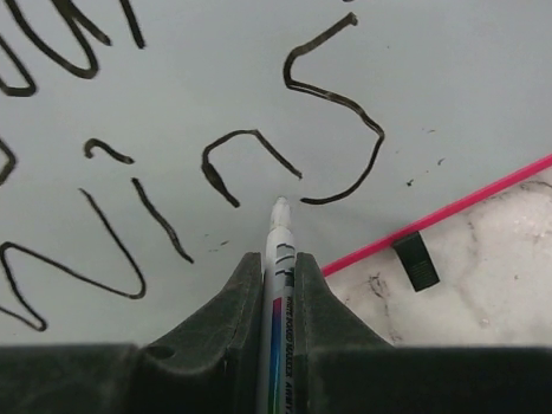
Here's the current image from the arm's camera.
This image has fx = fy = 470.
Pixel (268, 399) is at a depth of ninety-six millimetres.
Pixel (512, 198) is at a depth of two hundred twenty-one millimetres.
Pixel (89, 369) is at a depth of thirty-five millimetres.
